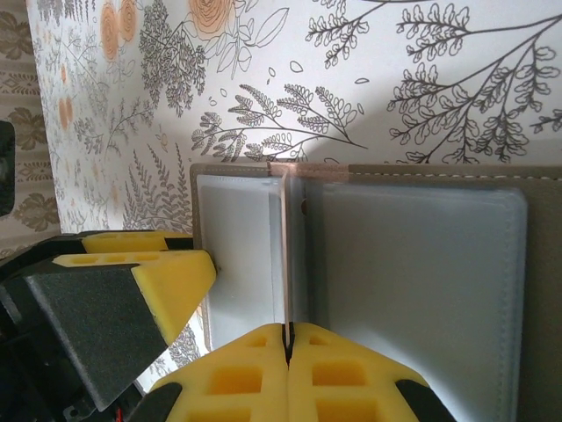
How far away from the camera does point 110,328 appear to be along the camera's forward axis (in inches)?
5.03

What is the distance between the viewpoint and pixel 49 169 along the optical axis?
0.59 meters

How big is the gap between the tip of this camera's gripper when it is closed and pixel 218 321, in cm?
8.7

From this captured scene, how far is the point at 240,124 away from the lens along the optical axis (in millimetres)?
151

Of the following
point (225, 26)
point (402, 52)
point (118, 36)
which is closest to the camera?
point (402, 52)

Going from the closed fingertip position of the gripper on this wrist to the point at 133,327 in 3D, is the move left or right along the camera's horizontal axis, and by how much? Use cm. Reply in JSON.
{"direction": "left", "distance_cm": 5.9}

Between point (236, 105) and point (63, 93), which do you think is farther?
point (63, 93)

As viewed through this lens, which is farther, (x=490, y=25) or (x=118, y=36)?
(x=118, y=36)

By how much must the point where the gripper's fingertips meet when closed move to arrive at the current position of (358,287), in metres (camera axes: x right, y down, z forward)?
(0.022, -0.012, 0.014)

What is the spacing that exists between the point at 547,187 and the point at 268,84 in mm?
98

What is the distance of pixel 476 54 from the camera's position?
0.259 feet

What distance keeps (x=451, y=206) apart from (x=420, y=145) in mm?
20

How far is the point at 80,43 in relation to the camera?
31.6cm

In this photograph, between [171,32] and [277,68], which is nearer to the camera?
[277,68]

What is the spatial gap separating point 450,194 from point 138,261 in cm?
11.6

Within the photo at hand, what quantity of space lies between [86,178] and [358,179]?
363 millimetres

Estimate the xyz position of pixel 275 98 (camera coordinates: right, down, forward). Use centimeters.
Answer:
(-0.3, -4.3, 13.2)

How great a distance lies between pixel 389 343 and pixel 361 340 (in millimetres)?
11

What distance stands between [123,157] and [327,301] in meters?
0.23

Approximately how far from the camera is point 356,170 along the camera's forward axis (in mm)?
107

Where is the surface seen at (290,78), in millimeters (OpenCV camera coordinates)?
(2, -48, 125)

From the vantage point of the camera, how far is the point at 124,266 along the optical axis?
0.427 feet

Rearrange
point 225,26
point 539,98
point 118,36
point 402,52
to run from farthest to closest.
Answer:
point 118,36
point 225,26
point 402,52
point 539,98

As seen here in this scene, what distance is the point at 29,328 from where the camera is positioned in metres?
0.12

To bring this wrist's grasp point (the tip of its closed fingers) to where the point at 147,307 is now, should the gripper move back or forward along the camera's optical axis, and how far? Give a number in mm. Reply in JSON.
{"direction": "forward", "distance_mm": 38}

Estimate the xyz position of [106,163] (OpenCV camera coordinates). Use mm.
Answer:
(-161, -43, 311)

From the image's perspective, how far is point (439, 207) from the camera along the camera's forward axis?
85 millimetres
